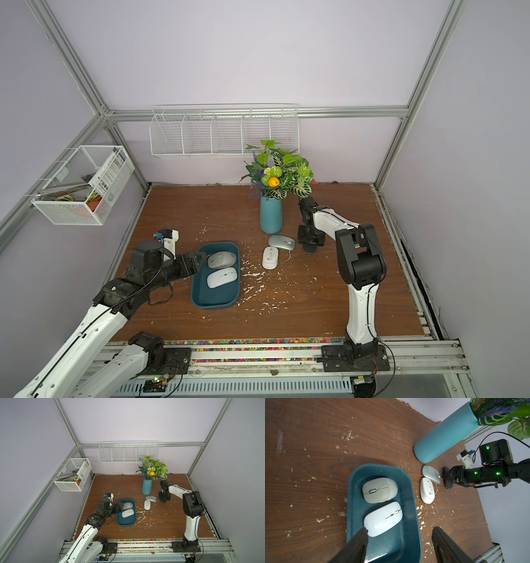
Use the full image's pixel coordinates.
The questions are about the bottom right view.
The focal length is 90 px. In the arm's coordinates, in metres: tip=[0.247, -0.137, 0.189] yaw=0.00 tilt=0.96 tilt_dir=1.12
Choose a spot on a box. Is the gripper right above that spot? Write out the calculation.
Box: at (408, 540)
Going straight down, the gripper lands at: (363, 523)
Error right in the picture ≈ 0.124 m
Error up in the picture ≈ -0.045 m
Picture right, in the arm's axes = (cos(yaw), sin(yaw)) = (cos(0.00), sin(0.00)) = (1.000, 0.000)
Picture up, in the arm's axes = (-sin(yaw), cos(yaw)) = (0.000, 1.000)
Move = error right × picture right + error up × picture up = 0.124 × (1.000, 0.000) + (-0.045) × (0.000, 1.000) = (0.124, -0.045) m
Goal = tip + move = (0.247, -0.137) + (0.124, -0.045) = (0.371, -0.182) m
Distance to move = √(0.124² + (-0.045)²) = 0.132 m
Lined up (within 0.02 m)? 0.132 ≥ 0.02, so no
